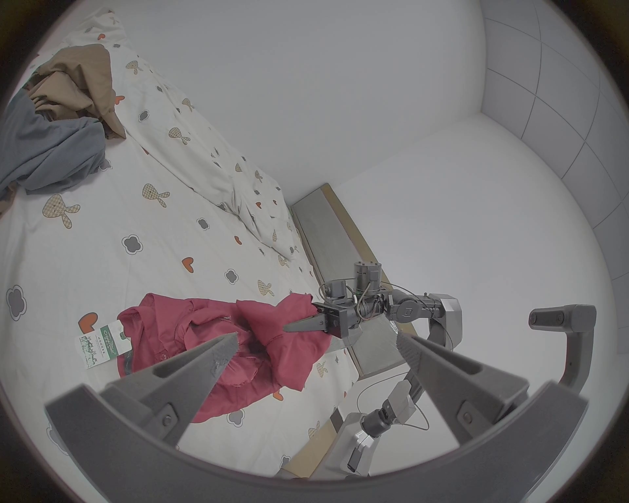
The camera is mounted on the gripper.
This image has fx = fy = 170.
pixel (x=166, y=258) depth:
0.31m
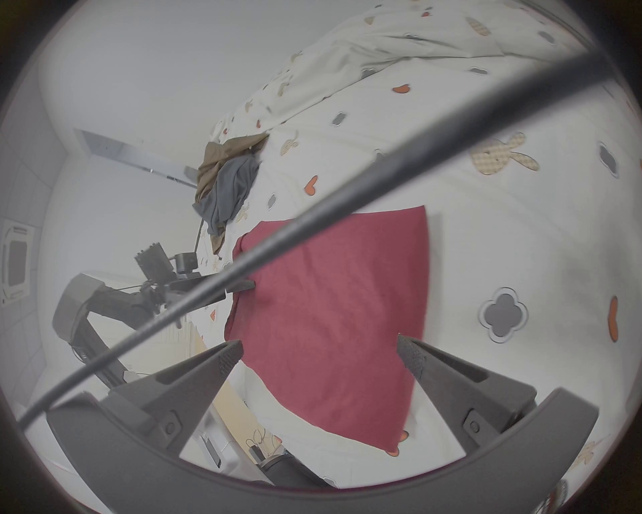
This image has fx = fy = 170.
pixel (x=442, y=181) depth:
0.16m
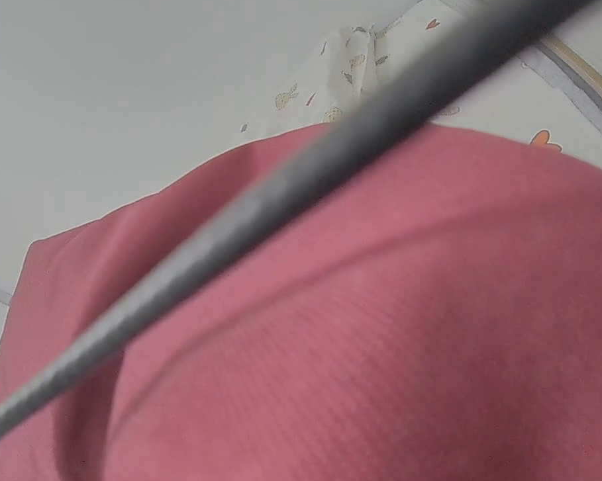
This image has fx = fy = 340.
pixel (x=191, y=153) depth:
1.22m
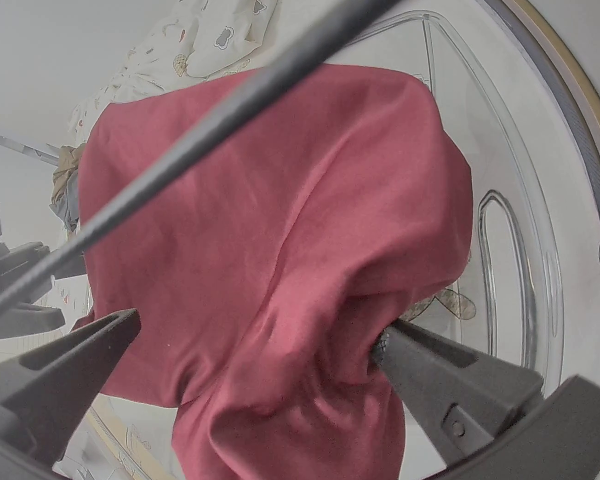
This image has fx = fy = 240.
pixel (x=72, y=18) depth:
0.46m
